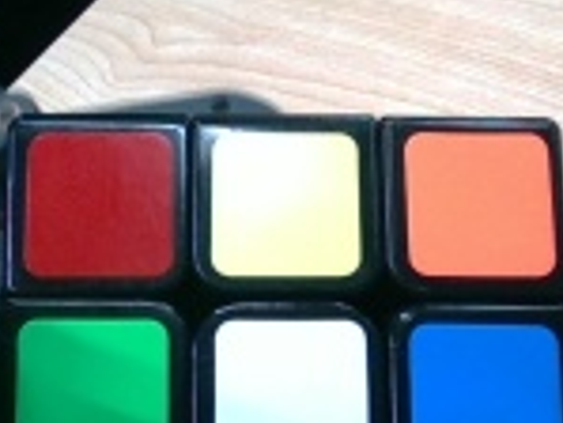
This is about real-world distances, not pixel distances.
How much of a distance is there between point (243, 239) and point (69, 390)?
0.93 inches

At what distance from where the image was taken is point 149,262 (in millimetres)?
84

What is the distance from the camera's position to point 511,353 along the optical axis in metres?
0.087

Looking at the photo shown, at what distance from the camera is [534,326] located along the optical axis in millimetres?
88

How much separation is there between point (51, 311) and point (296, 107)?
0.240 meters

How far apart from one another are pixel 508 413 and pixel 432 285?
0.015 meters

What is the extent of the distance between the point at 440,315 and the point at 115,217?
0.116ft

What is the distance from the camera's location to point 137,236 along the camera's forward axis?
8.5 centimetres

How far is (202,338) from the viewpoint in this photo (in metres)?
0.083

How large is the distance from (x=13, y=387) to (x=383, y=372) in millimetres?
38

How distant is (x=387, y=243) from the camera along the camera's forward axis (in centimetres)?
8.8

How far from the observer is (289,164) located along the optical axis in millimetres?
89

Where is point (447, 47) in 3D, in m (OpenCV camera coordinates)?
(0.057, -0.057, 0.295)

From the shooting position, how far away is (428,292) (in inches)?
3.44

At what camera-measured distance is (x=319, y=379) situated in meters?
0.084

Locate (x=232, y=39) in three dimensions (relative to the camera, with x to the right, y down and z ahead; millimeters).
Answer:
(-23, -77, 369)

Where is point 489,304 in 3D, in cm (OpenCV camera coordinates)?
(2.1, 1.0, 8.8)

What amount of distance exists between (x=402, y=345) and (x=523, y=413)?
0.045ft
